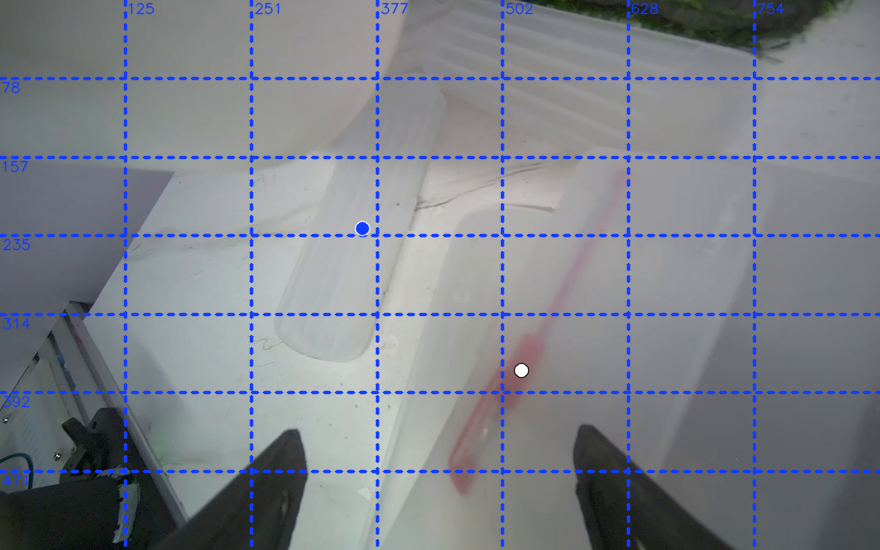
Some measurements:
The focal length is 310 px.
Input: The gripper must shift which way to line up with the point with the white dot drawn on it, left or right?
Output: Right.
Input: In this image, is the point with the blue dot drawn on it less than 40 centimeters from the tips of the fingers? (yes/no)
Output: Yes.
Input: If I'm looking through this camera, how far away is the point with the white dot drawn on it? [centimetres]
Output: Roughly 13.1 centimeters.
